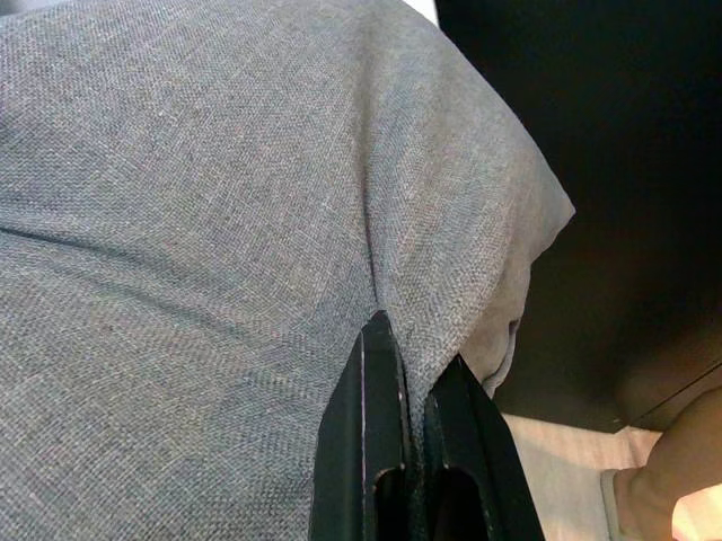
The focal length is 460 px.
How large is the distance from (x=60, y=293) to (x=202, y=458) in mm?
47

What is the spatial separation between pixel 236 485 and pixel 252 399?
1.7cm

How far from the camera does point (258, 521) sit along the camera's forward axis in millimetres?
83

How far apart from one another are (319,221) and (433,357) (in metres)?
0.053

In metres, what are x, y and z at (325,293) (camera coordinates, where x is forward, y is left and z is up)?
(0.114, 0.009, -0.007)

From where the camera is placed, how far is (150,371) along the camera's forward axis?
0.094 m

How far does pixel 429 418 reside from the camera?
7.6 cm

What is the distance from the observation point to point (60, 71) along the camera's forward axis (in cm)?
11.7

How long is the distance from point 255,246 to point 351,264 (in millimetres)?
24

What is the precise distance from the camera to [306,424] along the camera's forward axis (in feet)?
0.310

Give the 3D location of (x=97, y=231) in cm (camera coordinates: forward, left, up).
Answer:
(10.6, 6.1, 0.8)

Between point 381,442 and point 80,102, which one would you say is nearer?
point 381,442

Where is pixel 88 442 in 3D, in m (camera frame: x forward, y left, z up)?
(0.083, 0.049, -0.032)

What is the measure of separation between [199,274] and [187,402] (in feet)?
0.100

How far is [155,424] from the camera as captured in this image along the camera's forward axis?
8.7cm

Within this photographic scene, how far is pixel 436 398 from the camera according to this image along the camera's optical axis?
77mm

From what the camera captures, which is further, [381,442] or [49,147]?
[49,147]

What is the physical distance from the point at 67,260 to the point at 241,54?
76mm

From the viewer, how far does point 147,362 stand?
94 mm

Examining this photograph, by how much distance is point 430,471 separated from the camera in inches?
2.81
